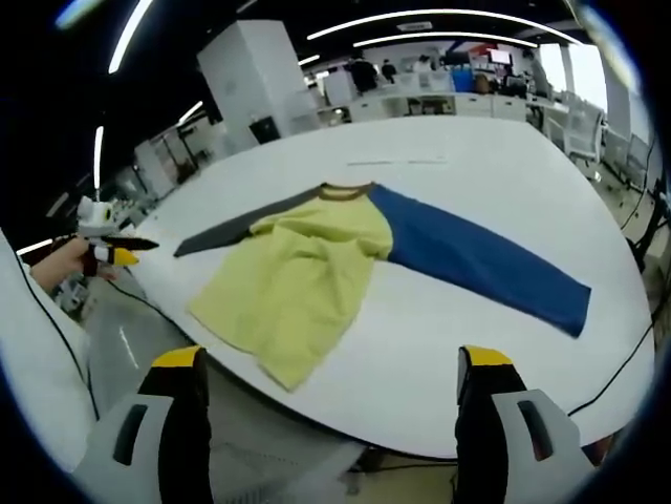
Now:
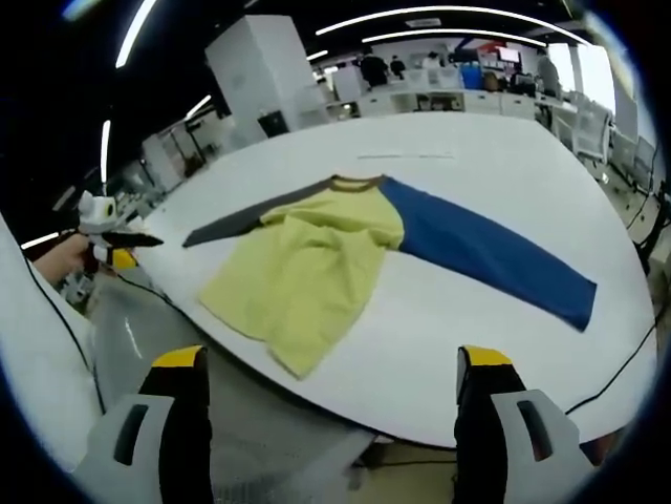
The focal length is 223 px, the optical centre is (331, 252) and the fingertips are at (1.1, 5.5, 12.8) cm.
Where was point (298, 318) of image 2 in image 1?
[287, 331]
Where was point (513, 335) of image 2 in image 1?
[508, 341]
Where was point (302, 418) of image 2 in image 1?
[294, 430]
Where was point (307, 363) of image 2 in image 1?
[296, 376]
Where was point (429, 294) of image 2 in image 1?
[419, 305]
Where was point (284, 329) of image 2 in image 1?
[274, 341]
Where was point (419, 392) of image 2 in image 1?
[411, 403]
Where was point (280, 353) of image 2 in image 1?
[270, 366]
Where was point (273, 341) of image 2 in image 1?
[262, 355]
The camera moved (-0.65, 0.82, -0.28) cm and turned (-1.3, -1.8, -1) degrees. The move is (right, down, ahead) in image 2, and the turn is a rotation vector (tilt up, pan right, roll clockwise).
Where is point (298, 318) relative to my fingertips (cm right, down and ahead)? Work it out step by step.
Match in image 1: (287, 331)
Lens distortion: small
Without the rotation = (287, 331) rotated by (1.3, 1.8, 1) degrees = (293, 324)
Disparity in y = 324 - 318 = 6 px, too small to triangulate
Estimated depth: about 25.8 cm
Right of the camera: about -4.1 cm
Down from the camera: about 8.0 cm
From the fingertips = (right, down, depth) - fingertips = (-4.1, 8.0, 25.8) - (1.1, 5.5, 12.8) = (-5.2, 2.5, 13.0) cm
Between the fingers? no
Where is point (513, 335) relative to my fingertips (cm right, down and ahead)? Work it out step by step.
Match in image 1: (508, 341)
Lens distortion: too large to triangulate
Estimated depth: about 16.1 cm
Right of the camera: about 18.8 cm
Down from the camera: about 8.6 cm
From the fingertips = (right, down, depth) - fingertips = (18.8, 8.6, 16.1) - (1.1, 5.5, 12.8) = (17.7, 3.1, 3.3) cm
Between the fingers? no
